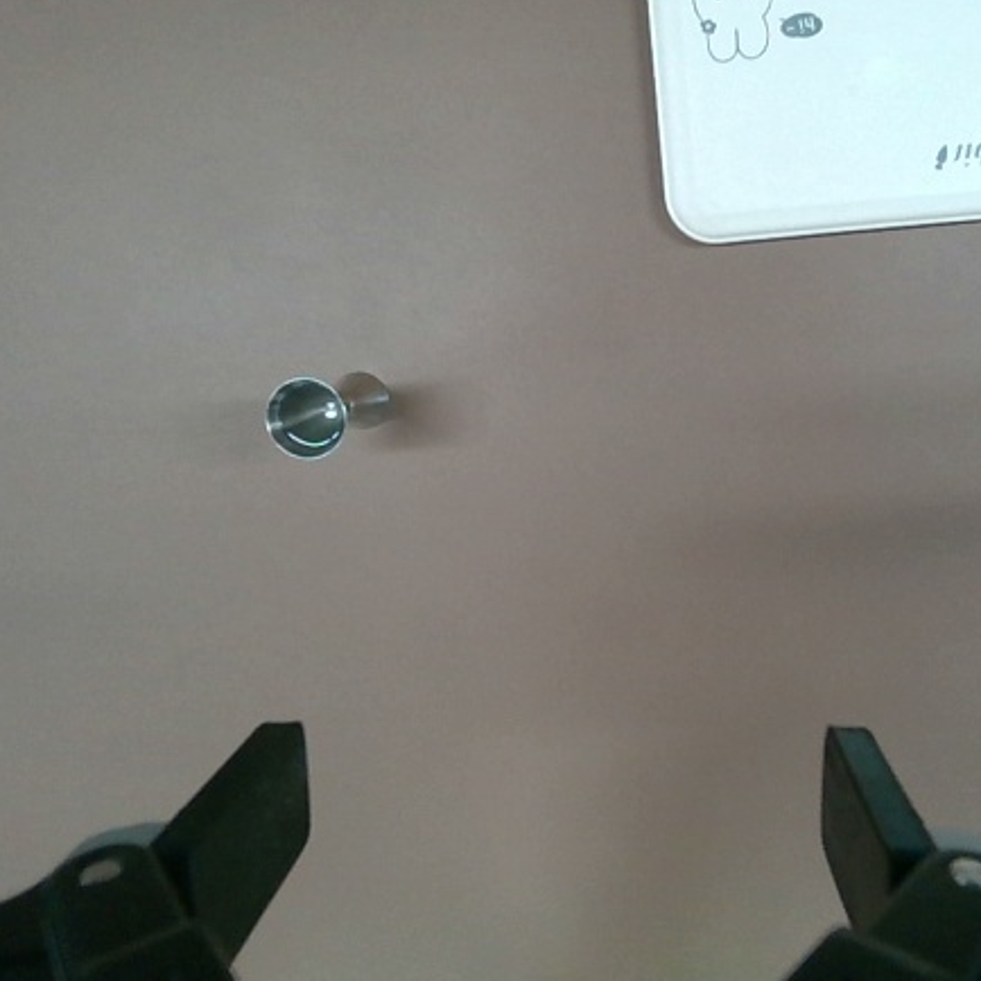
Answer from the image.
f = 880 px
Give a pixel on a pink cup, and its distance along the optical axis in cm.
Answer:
I can't see the pink cup here.
